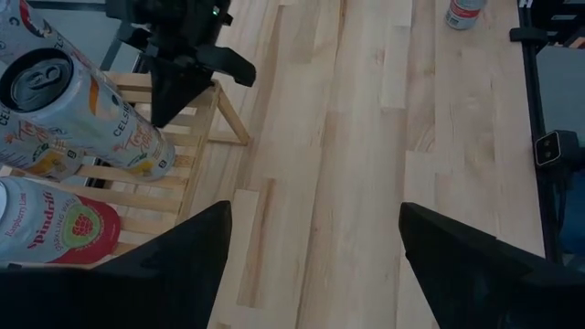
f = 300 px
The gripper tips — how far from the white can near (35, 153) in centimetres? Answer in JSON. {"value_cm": 34.1}
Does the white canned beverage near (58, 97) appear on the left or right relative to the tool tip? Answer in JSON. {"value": "left"}
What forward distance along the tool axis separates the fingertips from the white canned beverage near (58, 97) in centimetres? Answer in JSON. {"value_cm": 11.1}
